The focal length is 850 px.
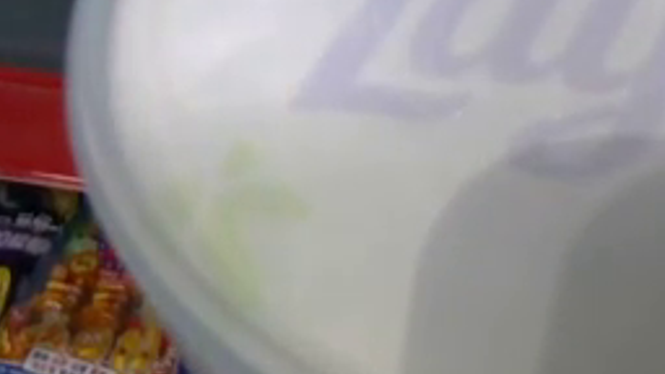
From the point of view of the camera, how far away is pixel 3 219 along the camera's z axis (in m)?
0.84

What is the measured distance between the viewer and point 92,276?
2.497ft

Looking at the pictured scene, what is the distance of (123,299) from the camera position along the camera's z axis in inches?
29.22

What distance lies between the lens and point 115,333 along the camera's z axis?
0.72 m

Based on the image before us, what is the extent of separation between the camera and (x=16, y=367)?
0.72 m
